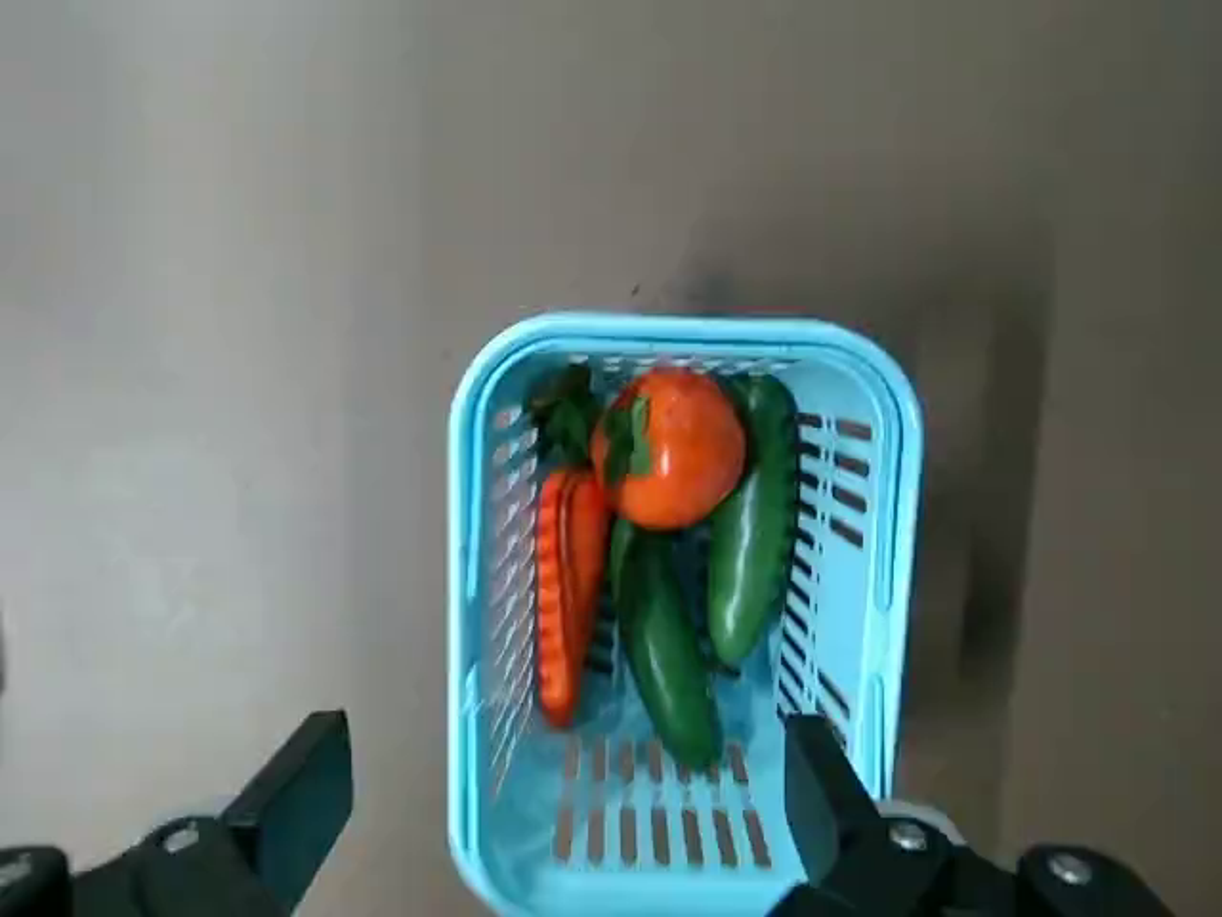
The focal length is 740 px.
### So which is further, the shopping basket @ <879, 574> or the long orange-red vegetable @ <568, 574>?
long orange-red vegetable

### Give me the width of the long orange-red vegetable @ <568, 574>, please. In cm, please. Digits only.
3.8

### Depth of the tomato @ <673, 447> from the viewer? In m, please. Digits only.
0.376

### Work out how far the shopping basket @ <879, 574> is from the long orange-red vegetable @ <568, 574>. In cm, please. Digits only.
17.7

